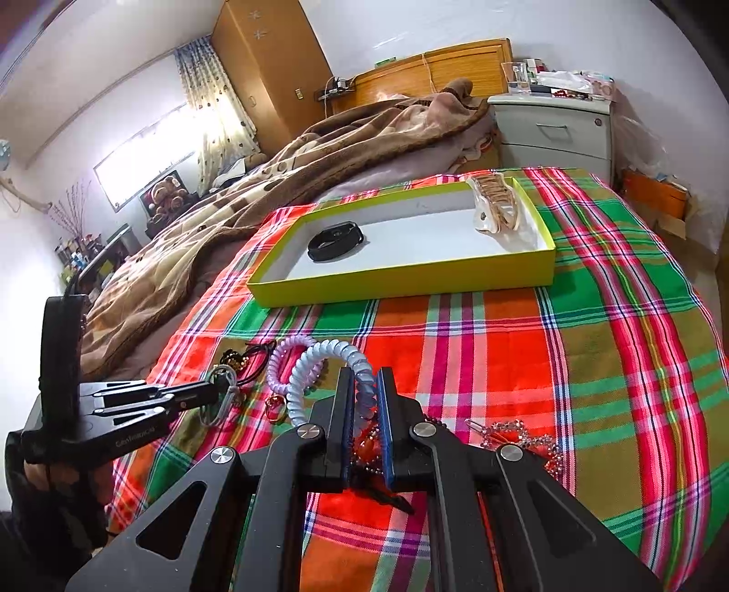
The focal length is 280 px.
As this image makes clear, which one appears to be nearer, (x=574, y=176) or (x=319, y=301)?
(x=319, y=301)

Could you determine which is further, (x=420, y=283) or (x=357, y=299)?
(x=357, y=299)

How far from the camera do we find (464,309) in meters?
0.197

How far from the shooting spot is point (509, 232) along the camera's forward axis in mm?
241

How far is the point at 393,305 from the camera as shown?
0.738 ft

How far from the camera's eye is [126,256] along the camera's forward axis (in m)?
1.640

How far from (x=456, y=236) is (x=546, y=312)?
12.8cm

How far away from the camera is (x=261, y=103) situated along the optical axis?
1687mm

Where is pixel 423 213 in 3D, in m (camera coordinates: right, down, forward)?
(0.073, -0.110, 0.317)

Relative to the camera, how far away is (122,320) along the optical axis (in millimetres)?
613

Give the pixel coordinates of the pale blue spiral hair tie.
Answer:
(318,359)

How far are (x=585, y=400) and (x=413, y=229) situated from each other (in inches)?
9.46

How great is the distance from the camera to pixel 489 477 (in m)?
0.062

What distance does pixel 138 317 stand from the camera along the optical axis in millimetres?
503

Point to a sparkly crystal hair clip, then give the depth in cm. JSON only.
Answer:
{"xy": [520, 434], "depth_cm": 12.0}

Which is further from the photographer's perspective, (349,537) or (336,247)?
(336,247)

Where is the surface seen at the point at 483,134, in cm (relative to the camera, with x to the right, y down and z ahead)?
(41.0, -58.4, 75.9)

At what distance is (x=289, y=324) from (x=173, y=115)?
2.817 metres

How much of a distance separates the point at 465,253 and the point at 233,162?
2.690m
